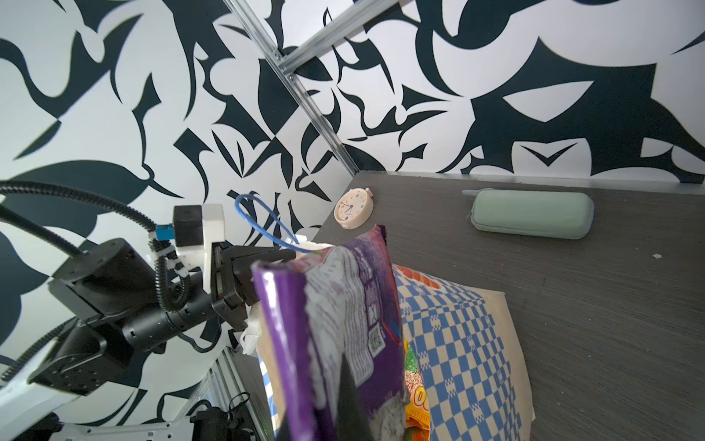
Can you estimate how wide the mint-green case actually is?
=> I'd estimate 7.7 centimeters.
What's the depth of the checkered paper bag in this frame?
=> I'd say 23.9 centimeters.
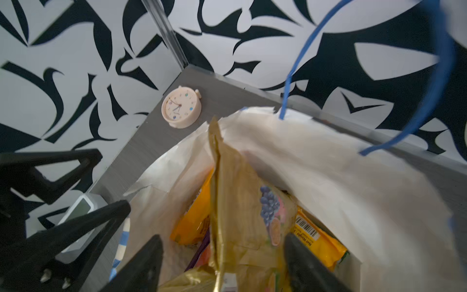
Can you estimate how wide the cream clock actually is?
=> I'd estimate 13.7 centimeters.
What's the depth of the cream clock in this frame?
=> I'd say 52.0 centimeters.
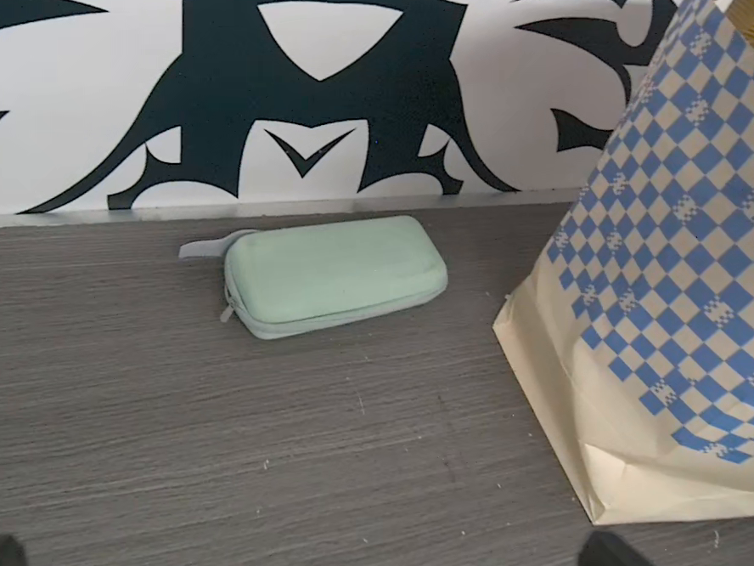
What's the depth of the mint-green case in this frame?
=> I'd say 43.8 centimeters.
